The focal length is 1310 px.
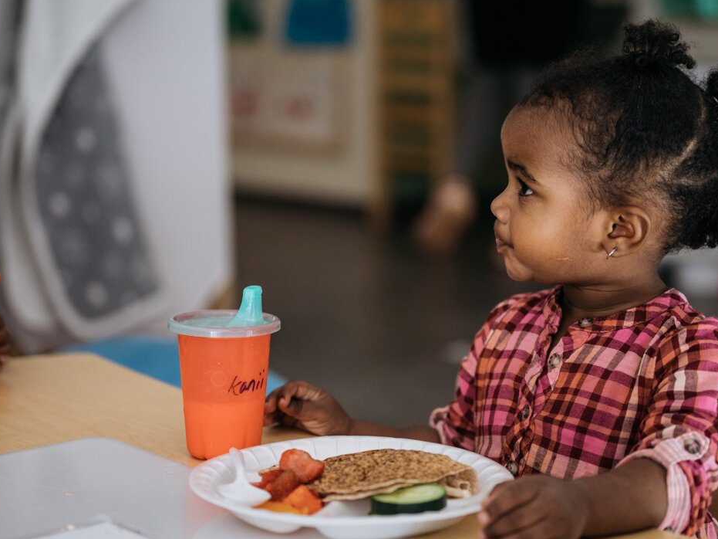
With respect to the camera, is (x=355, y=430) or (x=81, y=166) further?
(x=81, y=166)

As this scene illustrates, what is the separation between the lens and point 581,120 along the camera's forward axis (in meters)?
1.24

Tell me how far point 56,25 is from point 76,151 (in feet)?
0.94

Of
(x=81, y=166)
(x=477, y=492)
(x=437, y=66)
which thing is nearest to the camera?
(x=477, y=492)

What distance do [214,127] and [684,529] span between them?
2271 millimetres

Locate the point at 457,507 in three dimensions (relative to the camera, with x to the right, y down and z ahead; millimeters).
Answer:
(68, 163, 896)

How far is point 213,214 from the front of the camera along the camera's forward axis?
3.15 metres

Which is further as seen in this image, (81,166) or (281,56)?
(281,56)

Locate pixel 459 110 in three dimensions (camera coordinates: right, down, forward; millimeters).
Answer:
(483, -768, 6277)

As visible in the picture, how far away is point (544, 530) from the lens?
2.79ft

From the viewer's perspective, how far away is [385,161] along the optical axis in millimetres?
6354

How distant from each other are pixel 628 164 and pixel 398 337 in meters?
2.88

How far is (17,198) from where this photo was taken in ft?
9.51

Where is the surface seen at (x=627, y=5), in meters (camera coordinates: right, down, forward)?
(1.21, -1.19, 5.84)

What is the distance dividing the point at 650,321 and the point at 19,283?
2025mm

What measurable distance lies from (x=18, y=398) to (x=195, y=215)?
1.84 m

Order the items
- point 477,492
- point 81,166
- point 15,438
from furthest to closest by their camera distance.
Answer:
point 81,166 → point 15,438 → point 477,492

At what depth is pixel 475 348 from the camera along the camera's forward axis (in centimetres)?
138

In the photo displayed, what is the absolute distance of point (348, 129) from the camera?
6.57m

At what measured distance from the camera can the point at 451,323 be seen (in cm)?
426

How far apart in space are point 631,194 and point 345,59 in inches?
210

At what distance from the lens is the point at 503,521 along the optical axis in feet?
2.81

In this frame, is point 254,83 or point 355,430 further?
point 254,83
